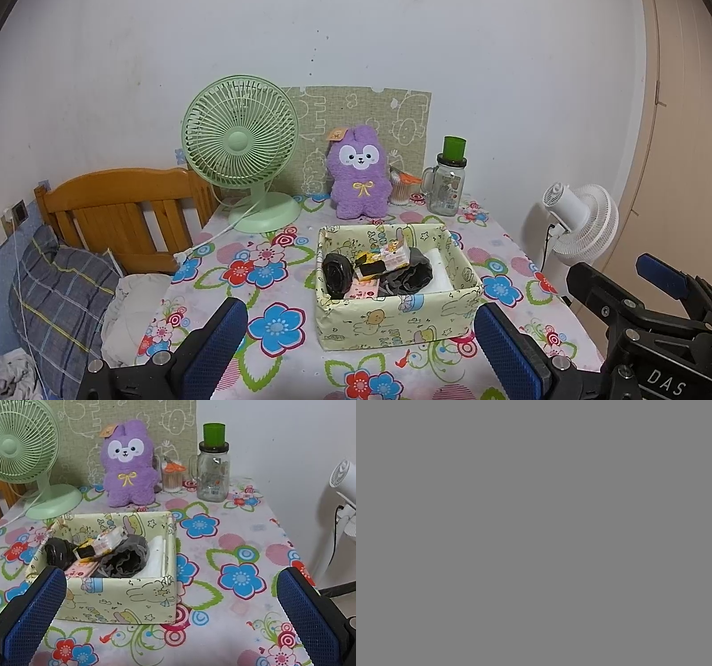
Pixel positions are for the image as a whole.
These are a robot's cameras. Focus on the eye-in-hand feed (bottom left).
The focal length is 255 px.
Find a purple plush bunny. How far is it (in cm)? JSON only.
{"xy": [128, 465], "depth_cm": 60.3}
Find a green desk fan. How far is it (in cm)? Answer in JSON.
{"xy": [18, 449], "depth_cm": 46.1}
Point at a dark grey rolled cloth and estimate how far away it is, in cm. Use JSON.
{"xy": [125, 558], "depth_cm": 36.1}
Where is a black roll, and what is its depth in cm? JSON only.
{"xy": [57, 549], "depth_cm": 33.1}
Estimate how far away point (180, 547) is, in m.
0.479
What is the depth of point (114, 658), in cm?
27.6
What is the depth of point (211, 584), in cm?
39.0
